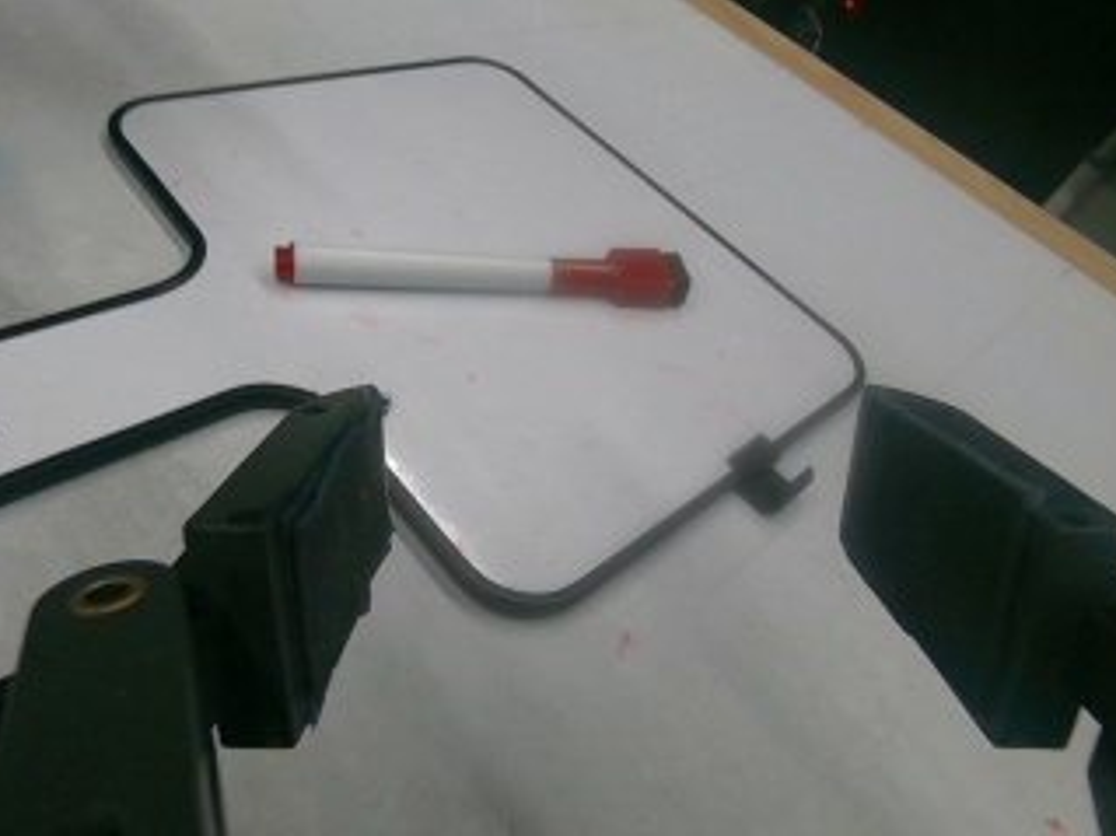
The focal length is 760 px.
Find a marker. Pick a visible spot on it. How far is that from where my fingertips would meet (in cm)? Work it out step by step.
Where the fingertips would meet: at (618, 460), depth: about 11.2 cm
Marker: at (638, 278), depth: about 22.9 cm
Forward = object depth - fingertip depth = 22.9 - 11.2 = 11.7 cm
Right of the fingertips: about 1.5 cm
Down from the fingertips: about -4.8 cm
Straight-line distance = sqrt(forward^2 + right^2 + down^2) = sqrt(11.7^2 + 1.5^2 + (-4.8)^2) = 12.7 cm
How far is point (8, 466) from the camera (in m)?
0.147
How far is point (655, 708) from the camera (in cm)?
15.6
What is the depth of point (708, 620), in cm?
17.3
